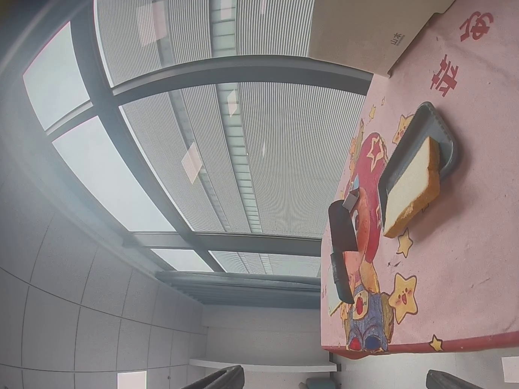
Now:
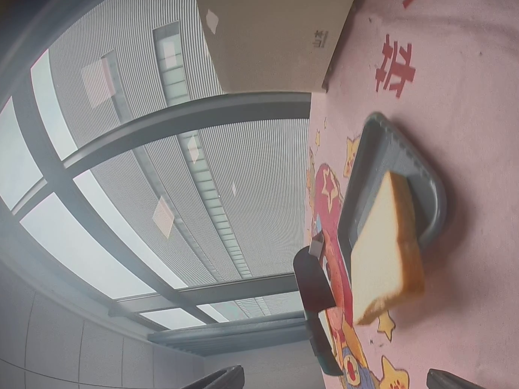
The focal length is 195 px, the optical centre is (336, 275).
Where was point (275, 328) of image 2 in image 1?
[278, 288]
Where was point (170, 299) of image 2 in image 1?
[186, 239]
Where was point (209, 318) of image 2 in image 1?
[218, 266]
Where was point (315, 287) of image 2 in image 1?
[343, 232]
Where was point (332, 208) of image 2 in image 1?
[375, 167]
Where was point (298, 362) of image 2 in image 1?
[291, 328]
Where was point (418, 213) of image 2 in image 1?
[442, 160]
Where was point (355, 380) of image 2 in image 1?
[361, 313]
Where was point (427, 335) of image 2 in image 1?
[436, 238]
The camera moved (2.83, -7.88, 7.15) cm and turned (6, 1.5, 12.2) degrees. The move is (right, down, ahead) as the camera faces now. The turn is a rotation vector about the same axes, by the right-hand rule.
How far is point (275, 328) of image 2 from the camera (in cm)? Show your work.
In image 1: (278, 288)
Lens distortion: small
Corrected for the turn = (278, 288) rotated by (-6, -1.5, -12.2) degrees = (278, 322)
Parallax in y = 322 - 328 = -6 px, too small to triangulate
Depth: about 229.9 cm
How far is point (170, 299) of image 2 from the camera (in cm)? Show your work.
In image 1: (186, 239)
Lens distortion: too large to triangulate
Depth: about 153.8 cm
